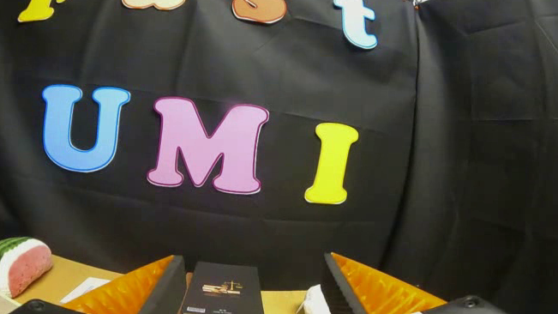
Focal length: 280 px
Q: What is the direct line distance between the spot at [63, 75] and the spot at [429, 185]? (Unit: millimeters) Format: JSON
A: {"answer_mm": 1389}
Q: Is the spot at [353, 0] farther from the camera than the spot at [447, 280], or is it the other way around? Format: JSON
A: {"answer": "spot at [353, 0]"}
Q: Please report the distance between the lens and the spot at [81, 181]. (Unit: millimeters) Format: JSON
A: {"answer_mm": 730}
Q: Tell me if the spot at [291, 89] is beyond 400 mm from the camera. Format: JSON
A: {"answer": true}
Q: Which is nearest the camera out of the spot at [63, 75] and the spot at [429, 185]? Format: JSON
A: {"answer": "spot at [63, 75]"}
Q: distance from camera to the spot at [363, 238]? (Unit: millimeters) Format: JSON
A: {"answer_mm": 989}
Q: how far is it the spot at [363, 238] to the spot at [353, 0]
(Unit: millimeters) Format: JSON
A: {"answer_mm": 1073}
